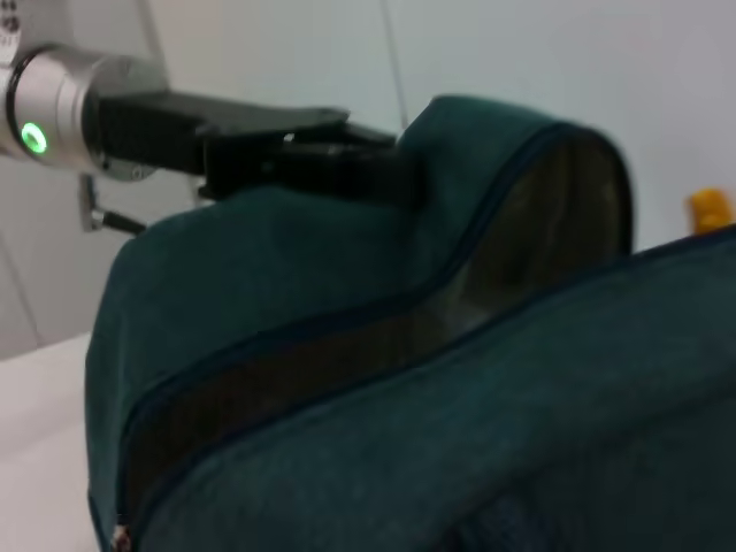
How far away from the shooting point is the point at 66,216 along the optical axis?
4.277 feet

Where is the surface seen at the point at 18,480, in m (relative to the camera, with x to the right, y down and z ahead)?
(-0.250, 0.141, 0.492)

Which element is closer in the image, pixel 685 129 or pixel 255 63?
pixel 685 129

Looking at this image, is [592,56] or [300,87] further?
[300,87]

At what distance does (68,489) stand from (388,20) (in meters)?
0.446

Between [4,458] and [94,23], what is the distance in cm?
84.5

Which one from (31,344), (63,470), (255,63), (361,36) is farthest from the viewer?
(31,344)

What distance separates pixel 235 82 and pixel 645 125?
63.8 cm

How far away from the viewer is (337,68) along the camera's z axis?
70.6 cm

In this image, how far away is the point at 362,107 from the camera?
693 mm

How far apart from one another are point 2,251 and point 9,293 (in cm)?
8.2

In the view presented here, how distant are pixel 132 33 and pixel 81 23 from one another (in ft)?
0.262

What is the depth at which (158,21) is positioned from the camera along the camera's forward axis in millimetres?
1092

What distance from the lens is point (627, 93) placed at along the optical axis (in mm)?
429

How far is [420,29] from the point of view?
57.4 centimetres

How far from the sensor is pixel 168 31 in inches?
42.12

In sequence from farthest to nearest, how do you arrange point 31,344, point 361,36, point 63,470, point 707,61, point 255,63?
point 31,344 → point 255,63 → point 361,36 → point 63,470 → point 707,61

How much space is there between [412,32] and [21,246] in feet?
3.247

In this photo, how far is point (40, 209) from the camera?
1.281 m

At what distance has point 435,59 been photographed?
0.573 meters

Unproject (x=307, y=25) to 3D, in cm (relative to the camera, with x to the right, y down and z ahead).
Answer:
(-7.1, -26.3, 72.7)

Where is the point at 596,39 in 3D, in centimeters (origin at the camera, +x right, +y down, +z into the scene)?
(13.6, -14.8, 43.5)

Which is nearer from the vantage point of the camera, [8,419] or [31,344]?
[8,419]
